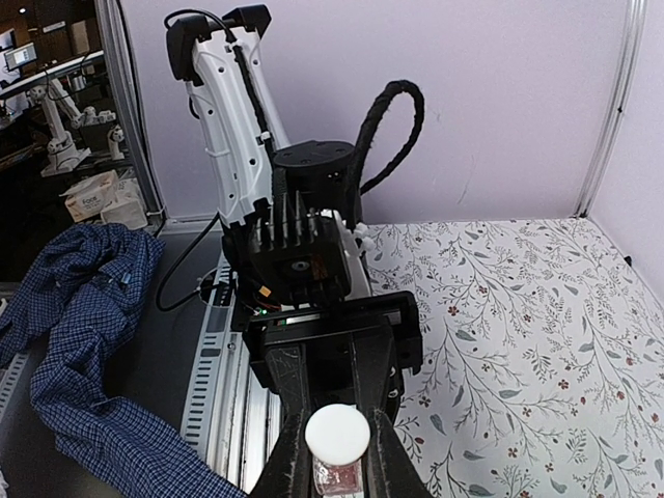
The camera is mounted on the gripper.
### Which is more close to camera, pixel column 98, row 317 or pixel column 55, row 98?
It looks like pixel column 98, row 317 is nearer.

### Camera-to-pixel column 620, row 400 range?
I'd say 0.361 m.

### How far away does pixel column 125, row 101 sit from the point where this was shot?
0.536 m, roughly.

### please estimate depth for the white cap near column 337, row 434
0.075 m, roughly.

### What is the distance between the camera and pixel column 48, row 99?
0.811 m, roughly.

### How far back from the lens is pixel column 257, row 67?
Maybe 0.308 m.

